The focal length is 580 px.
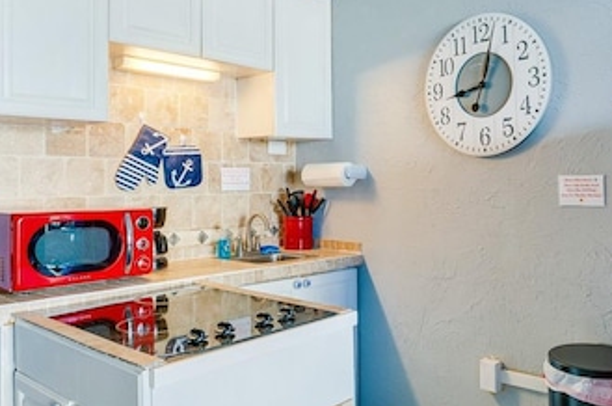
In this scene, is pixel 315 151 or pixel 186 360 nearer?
pixel 186 360

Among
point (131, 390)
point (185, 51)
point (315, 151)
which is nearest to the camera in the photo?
point (131, 390)

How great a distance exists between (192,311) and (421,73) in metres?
1.61

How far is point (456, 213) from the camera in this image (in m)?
2.58

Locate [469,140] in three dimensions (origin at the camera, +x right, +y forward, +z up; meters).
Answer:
(0.72, 2.48, 0.27)

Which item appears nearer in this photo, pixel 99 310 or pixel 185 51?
pixel 99 310

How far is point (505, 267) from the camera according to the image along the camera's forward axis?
7.92ft

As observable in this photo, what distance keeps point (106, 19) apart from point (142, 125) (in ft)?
1.96

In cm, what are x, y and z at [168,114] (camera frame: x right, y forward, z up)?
(-66, 288, 43)

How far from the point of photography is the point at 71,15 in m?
2.20

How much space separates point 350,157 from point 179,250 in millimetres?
1000

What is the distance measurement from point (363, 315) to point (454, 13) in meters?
1.55

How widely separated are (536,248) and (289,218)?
1.34 meters

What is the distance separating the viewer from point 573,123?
86.3 inches

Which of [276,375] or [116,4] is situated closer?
[276,375]

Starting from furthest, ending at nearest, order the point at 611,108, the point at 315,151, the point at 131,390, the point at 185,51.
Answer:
the point at 315,151, the point at 185,51, the point at 611,108, the point at 131,390

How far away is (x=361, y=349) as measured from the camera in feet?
9.95

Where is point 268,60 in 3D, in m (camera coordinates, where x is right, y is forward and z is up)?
(-0.17, 2.84, 0.69)

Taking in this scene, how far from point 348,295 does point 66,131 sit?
4.98 feet

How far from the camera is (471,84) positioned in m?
2.49

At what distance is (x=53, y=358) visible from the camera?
62.5 inches

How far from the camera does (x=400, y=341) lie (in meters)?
2.84

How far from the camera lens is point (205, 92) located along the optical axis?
303 cm
